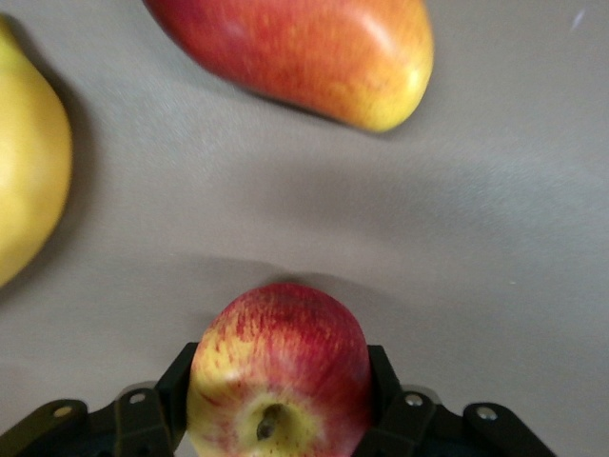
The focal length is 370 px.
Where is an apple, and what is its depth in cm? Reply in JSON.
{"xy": [280, 386], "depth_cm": 12.3}
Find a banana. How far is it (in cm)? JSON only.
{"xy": [34, 124], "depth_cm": 14.6}
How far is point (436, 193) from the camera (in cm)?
17.8
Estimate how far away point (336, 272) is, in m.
0.185
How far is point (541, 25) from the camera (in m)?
0.163
